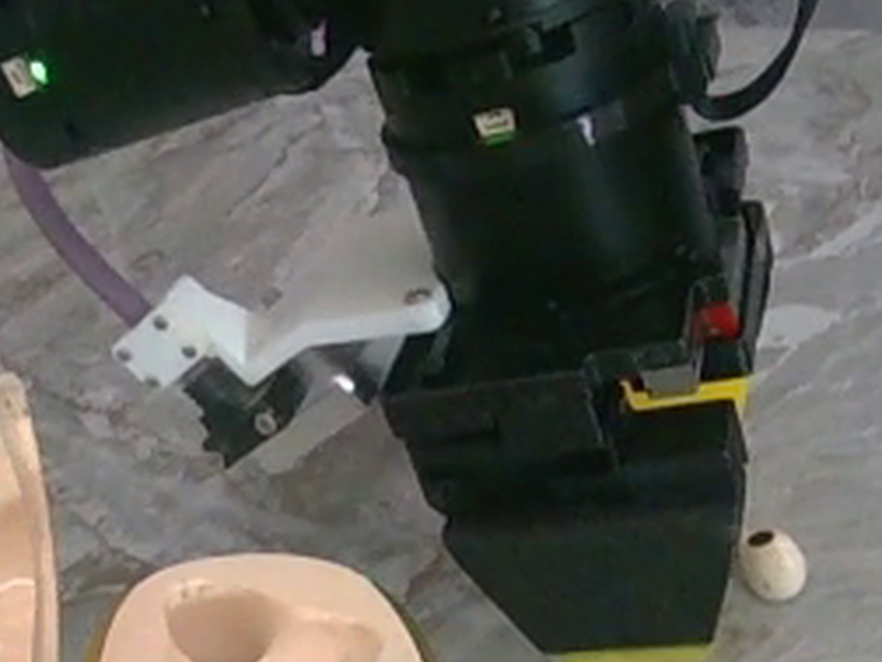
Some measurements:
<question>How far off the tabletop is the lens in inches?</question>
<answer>10.1 inches.</answer>
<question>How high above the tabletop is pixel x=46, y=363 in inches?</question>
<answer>0.0 inches.</answer>
